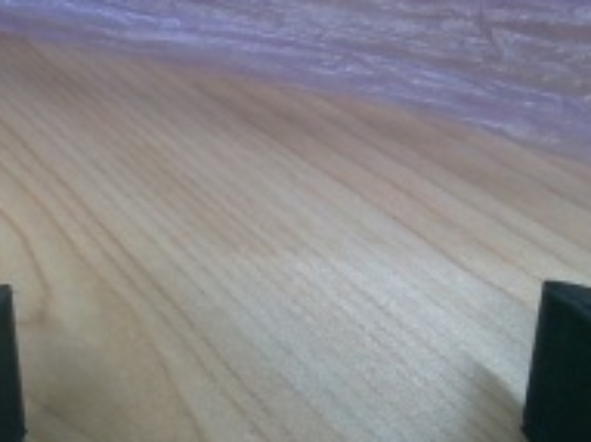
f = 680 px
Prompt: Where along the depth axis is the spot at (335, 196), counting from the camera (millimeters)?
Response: 127 mm.

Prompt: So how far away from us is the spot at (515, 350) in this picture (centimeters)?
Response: 11.3 cm.

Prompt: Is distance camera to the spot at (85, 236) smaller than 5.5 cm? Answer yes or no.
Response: No.

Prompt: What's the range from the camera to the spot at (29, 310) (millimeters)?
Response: 107 mm.

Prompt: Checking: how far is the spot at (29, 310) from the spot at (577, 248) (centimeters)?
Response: 9.6 cm.

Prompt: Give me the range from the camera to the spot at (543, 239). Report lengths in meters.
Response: 0.126 m.

